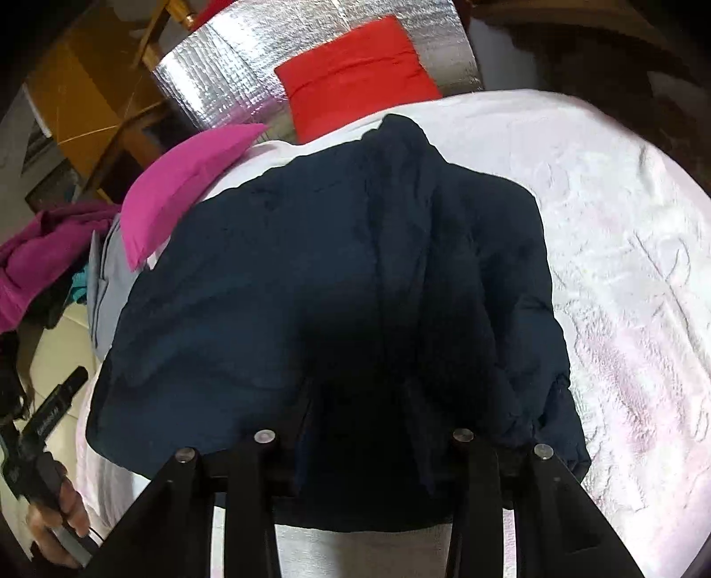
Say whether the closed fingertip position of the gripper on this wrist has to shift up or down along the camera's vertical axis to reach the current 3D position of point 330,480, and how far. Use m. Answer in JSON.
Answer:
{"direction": "down", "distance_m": 0.038}

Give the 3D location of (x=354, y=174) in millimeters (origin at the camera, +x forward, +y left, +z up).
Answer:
(191, 3, 105)

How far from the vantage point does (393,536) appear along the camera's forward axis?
3.87 inches

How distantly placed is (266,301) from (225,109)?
972 mm

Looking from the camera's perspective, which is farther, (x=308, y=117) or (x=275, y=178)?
(x=308, y=117)

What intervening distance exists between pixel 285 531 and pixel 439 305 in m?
0.149

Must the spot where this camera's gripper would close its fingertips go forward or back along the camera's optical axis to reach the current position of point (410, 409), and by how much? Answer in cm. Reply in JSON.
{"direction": "back", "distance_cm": 3.3}

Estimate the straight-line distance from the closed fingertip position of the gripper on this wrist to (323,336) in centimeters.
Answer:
3.1

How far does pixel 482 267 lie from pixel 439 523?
0.383 feet

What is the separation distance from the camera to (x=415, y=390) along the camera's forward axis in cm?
10.4

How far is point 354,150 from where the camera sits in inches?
8.16

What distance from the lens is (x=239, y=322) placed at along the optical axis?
0.486 ft

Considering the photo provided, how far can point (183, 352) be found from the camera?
0.144 metres

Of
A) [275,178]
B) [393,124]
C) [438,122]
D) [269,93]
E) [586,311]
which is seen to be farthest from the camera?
[269,93]

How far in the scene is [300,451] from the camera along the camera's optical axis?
7.5cm

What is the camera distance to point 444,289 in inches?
4.66

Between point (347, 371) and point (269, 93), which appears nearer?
point (347, 371)

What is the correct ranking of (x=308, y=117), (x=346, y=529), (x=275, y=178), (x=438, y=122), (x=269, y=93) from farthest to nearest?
(x=269, y=93) → (x=308, y=117) → (x=438, y=122) → (x=275, y=178) → (x=346, y=529)

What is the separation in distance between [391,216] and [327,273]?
4.9 centimetres

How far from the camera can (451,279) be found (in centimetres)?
11.8

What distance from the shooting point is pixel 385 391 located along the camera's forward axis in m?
0.118

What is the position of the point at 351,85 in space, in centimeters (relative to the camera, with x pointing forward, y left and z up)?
(51.6, 1.8, 57.3)

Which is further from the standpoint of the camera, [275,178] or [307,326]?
[275,178]

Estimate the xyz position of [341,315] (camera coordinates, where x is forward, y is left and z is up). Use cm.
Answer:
(13.7, 0.9, -0.2)

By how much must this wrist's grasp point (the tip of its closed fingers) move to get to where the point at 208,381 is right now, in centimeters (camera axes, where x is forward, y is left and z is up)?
(0.2, 8.4, -0.3)

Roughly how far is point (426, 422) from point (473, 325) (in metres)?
0.045

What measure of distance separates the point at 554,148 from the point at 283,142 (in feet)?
1.950
